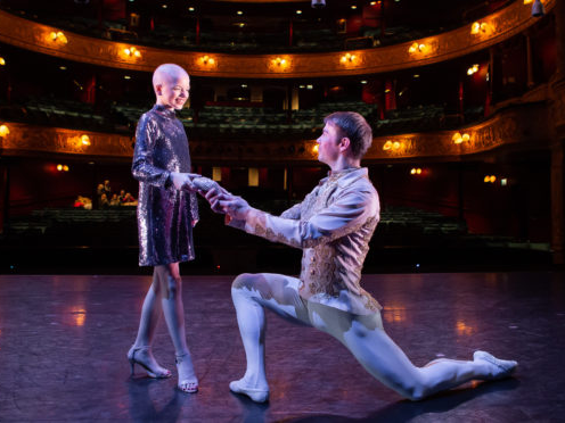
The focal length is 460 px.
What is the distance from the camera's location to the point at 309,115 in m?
20.5

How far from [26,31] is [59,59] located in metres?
1.39

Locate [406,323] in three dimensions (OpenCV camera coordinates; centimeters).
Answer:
(96, 87, 363)

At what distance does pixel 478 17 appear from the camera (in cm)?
1488

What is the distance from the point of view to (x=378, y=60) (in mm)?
17937

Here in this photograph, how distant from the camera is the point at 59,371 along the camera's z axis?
7.58 feet

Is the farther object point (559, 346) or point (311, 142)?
point (311, 142)

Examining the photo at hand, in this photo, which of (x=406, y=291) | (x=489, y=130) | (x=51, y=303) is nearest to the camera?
(x=51, y=303)

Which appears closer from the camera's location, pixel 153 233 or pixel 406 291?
pixel 153 233

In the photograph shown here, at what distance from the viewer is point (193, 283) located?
5890 mm

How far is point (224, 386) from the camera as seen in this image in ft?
7.05

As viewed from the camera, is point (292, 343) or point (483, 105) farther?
point (483, 105)

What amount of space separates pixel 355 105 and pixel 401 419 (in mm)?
19901

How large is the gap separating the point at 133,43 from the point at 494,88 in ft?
42.6

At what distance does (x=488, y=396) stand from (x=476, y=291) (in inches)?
137

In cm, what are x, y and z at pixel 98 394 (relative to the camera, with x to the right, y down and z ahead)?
(-81, 81, 201)

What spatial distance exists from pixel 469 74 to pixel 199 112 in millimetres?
11137

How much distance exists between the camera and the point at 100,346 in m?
2.82

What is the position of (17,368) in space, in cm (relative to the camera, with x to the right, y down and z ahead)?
(-137, 82, 233)

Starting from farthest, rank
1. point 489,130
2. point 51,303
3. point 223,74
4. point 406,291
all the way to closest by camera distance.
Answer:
point 223,74 > point 489,130 > point 406,291 > point 51,303

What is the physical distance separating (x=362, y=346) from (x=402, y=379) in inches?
8.8

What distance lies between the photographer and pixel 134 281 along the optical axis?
6.10 m

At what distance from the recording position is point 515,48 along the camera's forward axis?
1450 cm
